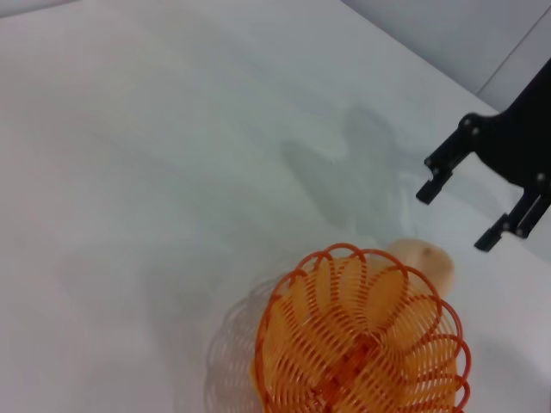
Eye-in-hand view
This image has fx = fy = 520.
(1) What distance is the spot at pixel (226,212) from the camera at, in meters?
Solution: Relative to the camera, the spot at pixel (226,212) sits at a depth of 0.406 meters.
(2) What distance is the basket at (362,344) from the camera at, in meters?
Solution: Relative to the camera, the basket at (362,344) sits at a depth of 0.348 meters.
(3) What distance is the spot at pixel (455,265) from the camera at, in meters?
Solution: Relative to the camera, the spot at pixel (455,265) sits at a depth of 0.485 meters.
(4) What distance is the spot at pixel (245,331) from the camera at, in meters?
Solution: Relative to the camera, the spot at pixel (245,331) sits at a depth of 0.342 meters.
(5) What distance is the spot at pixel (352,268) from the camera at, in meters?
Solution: Relative to the camera, the spot at pixel (352,268) sits at a depth of 0.365 meters.
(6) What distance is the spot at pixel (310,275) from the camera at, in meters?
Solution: Relative to the camera, the spot at pixel (310,275) sits at a depth of 0.337 meters.
